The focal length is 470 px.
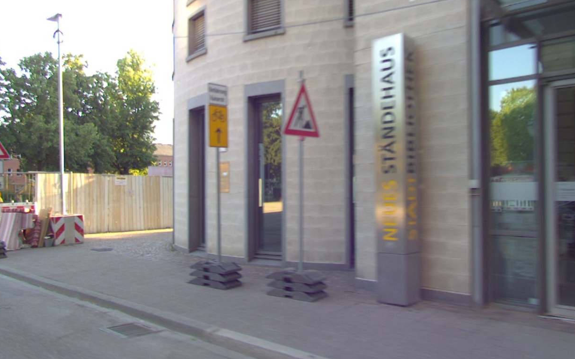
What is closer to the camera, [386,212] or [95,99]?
[386,212]

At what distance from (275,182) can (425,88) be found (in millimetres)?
3512

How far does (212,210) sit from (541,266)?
586 centimetres

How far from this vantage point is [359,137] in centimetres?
677

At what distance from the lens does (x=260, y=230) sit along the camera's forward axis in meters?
8.95

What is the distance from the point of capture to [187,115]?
10.2 m

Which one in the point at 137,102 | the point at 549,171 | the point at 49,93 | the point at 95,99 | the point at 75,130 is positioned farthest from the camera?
the point at 137,102

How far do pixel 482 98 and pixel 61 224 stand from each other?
1059 cm

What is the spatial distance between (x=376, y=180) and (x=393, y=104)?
112 centimetres

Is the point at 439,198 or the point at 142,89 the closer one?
the point at 439,198

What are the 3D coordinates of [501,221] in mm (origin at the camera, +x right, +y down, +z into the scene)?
(2614, 504, 5882)

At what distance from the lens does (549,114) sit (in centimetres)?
552

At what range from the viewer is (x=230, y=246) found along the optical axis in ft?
29.4

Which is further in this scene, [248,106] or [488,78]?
[248,106]

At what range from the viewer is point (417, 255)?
5.93 meters

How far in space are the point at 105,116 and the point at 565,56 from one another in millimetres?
61114

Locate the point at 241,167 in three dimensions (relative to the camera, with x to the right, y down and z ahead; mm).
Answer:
(-885, -221, 8877)

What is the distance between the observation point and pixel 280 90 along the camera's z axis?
8449 millimetres

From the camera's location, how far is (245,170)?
8.79 metres

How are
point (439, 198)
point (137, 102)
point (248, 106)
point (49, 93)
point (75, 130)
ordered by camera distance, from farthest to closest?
point (137, 102), point (75, 130), point (49, 93), point (248, 106), point (439, 198)

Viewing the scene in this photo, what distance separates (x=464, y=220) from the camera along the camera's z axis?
5806mm

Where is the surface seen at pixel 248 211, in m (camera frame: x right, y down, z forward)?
(-0.73, 0.59, 8.74)

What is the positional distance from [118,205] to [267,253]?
9645 mm
